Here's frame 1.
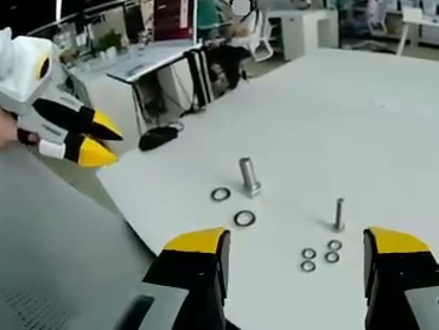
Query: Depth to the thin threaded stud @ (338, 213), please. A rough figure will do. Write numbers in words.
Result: eleven inches
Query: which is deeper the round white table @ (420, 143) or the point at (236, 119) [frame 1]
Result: the point at (236, 119)
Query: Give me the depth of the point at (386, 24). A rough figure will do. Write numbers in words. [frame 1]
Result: one hundred thirty inches
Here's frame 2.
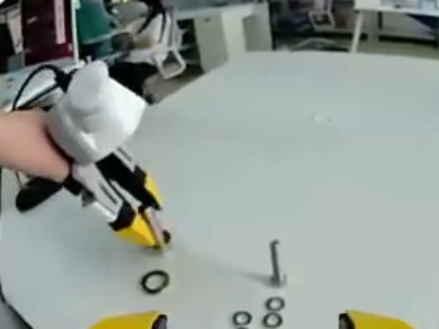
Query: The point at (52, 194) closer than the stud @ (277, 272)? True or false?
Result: false
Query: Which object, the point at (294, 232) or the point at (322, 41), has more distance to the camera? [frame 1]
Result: the point at (322, 41)
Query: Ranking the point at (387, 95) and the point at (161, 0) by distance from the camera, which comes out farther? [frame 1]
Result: the point at (161, 0)
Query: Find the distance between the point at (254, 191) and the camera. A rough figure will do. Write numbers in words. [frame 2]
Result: eighteen inches
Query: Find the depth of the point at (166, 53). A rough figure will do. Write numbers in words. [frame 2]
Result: one hundred six inches
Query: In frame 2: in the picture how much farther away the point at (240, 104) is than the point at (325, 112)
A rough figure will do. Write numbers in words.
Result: five inches
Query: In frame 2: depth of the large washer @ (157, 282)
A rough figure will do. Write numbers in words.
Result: fourteen inches
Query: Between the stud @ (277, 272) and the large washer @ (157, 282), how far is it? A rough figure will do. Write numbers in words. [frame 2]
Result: five inches
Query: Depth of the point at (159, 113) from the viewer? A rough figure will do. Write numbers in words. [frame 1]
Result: one hundred six inches
